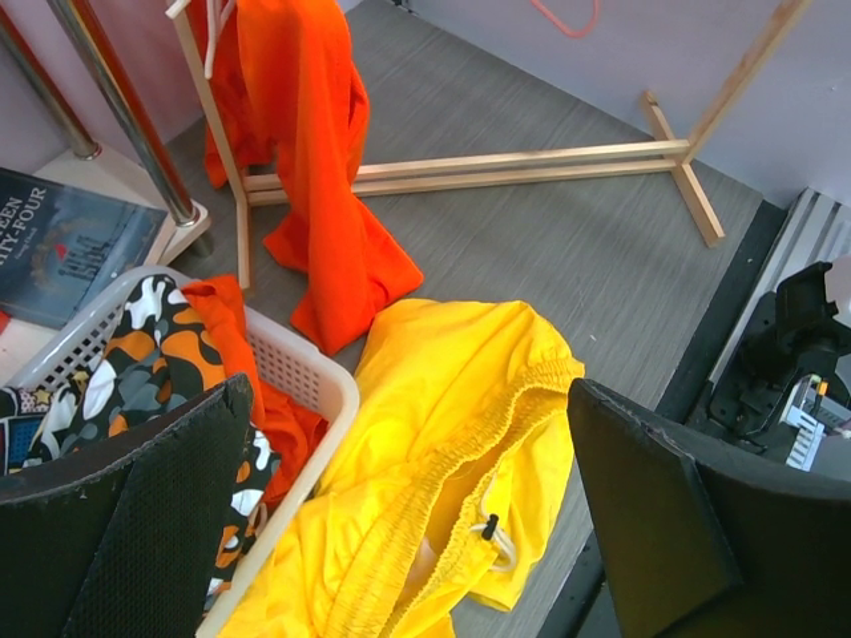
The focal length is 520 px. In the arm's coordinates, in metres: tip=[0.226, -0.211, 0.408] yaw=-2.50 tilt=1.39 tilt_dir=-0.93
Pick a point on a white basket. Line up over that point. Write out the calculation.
White basket: pixel (313, 386)
Going straight down, the gripper lands at: (403, 532)
Gap right in the picture ≈ -0.086 m
Gap up in the picture ≈ 0.128 m
Picture right, in the arm's axes = (cos(yaw), sin(yaw)) = (cos(-2.50), sin(-2.50)) = (-0.801, -0.598)
Picture up, in the arm's axes = (-sin(yaw), cos(yaw)) = (0.598, -0.801)
Move = gap right × picture right + gap up × picture up = -0.086 × (-0.801, -0.598) + 0.128 × (0.598, -0.801) = (0.145, -0.051) m
New position = tip + move = (0.226, -0.211) + (0.145, -0.051) = (0.371, -0.262) m
Distance to move = √(0.145² + (-0.051)²) = 0.154 m
Lined up before the move (within 0.02 m)? 0.154 ≥ 0.02, so no
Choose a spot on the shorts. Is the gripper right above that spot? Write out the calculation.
Shorts: pixel (439, 439)
Going straight down, the gripper lands at: (403, 532)
Gap right in the picture ≈ 0.034 m
Gap up in the picture ≈ 0.093 m
Picture right, in the arm's axes = (cos(yaw), sin(yaw)) = (cos(-2.50), sin(-2.50)) = (-0.801, -0.598)
Picture up, in the arm's axes = (-sin(yaw), cos(yaw)) = (0.598, -0.801)
Move = gap right × picture right + gap up × picture up = 0.034 × (-0.801, -0.598) + 0.093 × (0.598, -0.801) = (0.028, -0.095) m
New position = tip + move = (0.226, -0.211) + (0.028, -0.095) = (0.254, -0.306) m
Distance to move = √(0.028² + (-0.095)²) = 0.099 m
Lined up (within 0.02 m)? 0.099 ≥ 0.02, so no
